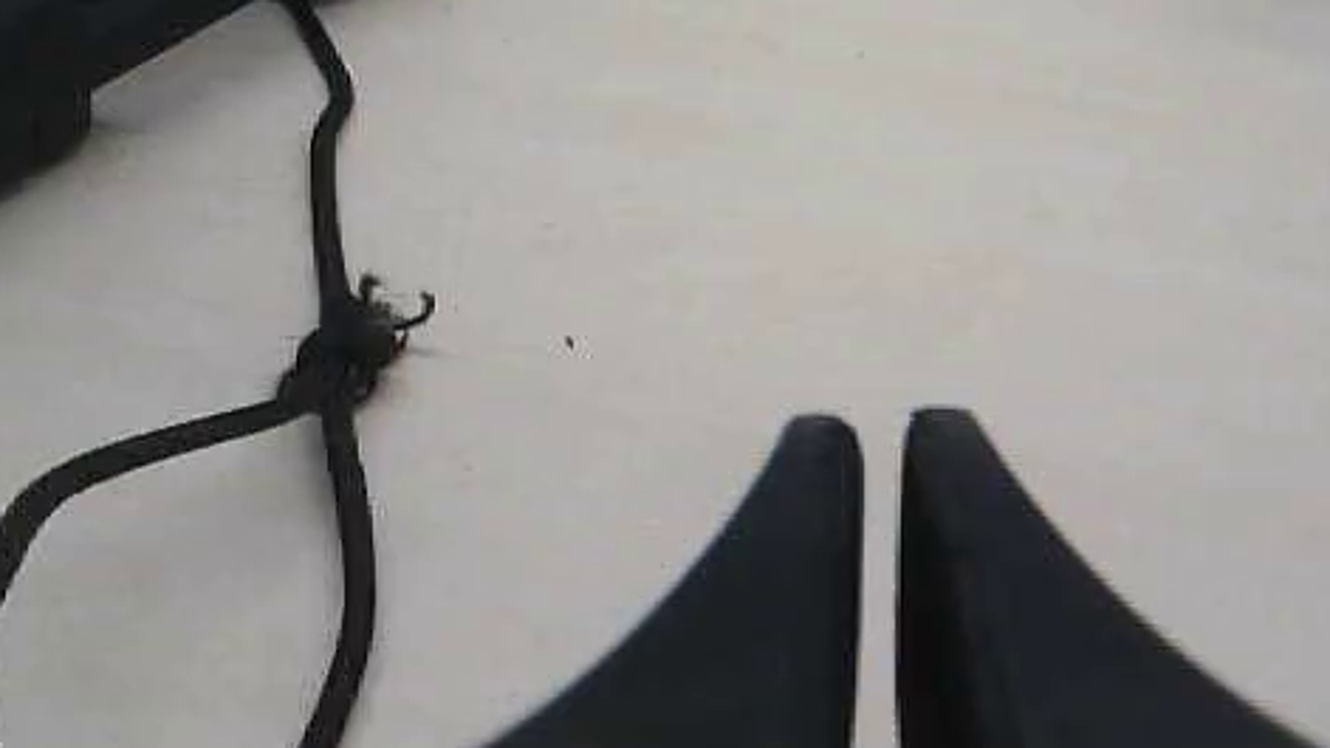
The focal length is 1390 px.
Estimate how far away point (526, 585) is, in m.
0.330
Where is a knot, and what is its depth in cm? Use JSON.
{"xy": [362, 337], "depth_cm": 38.0}
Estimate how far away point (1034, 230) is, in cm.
50.0
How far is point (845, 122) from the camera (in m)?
0.533
